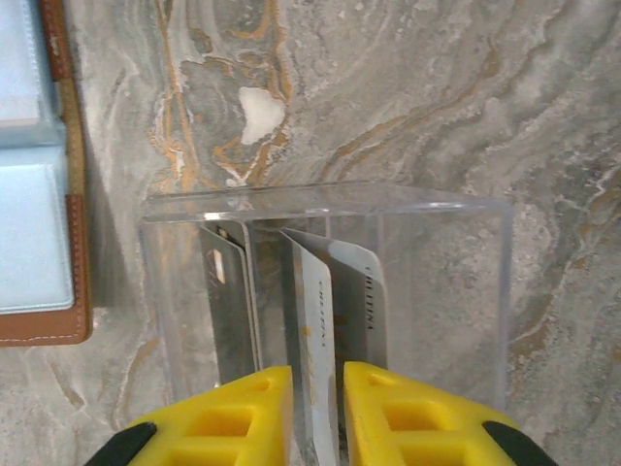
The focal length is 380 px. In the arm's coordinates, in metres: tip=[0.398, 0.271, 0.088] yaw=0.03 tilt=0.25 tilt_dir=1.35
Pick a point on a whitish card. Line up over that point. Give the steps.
Whitish card: at (314, 310)
Spot straight below the gripper: (315, 373)
Gap right in the picture ≈ 0.001 m
Gap up in the picture ≈ 0.017 m
Picture right, in the arm's axes = (cos(yaw), sin(yaw)) = (cos(0.03), sin(0.03)) = (1.000, 0.030)
Picture up, in the arm's axes = (-sin(yaw), cos(yaw)) = (-0.030, 1.000)
Move = gap right × picture right + gap up × picture up = 0.001 × (1.000, 0.030) + 0.017 × (-0.030, 1.000) = (0.000, 0.017) m
Target = tip + move = (0.398, 0.271) + (0.000, 0.017) = (0.398, 0.288) m
Length of the move = √(0.000² + 0.017²) = 0.017 m
Lined up before the move (within 0.02 m)? 0.017 < 0.02, so yes
